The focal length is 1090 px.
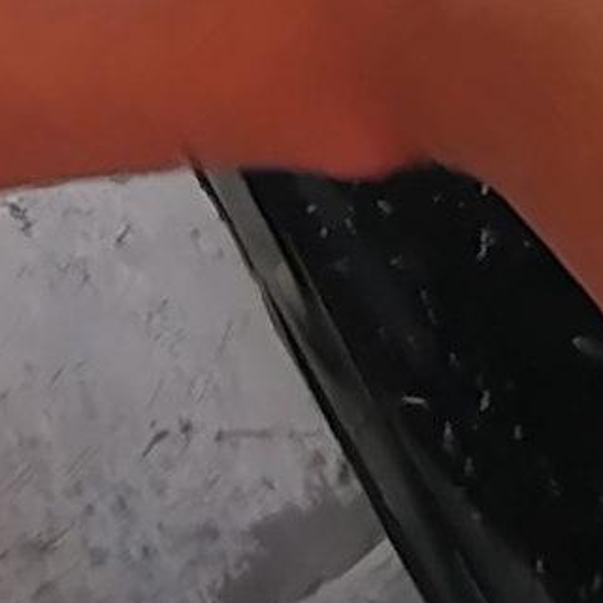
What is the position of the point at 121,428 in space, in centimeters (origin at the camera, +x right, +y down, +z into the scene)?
(-18.3, 12.9, 109.5)

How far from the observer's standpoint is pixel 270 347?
45.47 inches

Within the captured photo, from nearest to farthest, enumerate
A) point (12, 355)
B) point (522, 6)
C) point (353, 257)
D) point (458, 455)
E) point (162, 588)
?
point (522, 6)
point (458, 455)
point (353, 257)
point (162, 588)
point (12, 355)

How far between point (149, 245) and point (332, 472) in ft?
1.07

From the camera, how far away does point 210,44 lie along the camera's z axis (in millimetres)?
204

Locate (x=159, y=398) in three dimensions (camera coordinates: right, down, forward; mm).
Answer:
(-148, 101, 1123)

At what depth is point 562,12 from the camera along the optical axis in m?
0.17

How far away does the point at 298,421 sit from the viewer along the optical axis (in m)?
1.12

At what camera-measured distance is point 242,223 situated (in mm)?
469

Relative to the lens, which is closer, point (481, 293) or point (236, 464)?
point (481, 293)

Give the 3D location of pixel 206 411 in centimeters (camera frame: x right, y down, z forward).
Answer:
(-9.9, 11.4, 111.9)

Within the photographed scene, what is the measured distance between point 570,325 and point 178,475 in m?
0.75

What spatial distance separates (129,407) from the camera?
1.11 meters

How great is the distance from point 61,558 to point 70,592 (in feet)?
0.11

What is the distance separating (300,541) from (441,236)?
0.71m

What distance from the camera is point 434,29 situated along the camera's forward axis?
0.19 m

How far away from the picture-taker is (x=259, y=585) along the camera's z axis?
1026 mm

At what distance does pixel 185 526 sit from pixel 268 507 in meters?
0.09

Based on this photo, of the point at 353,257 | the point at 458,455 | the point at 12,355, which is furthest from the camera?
the point at 12,355

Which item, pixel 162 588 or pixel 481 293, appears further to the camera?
pixel 162 588

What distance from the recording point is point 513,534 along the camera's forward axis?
34.6 cm

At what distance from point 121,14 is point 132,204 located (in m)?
1.03

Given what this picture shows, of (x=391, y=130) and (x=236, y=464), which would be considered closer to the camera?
(x=391, y=130)
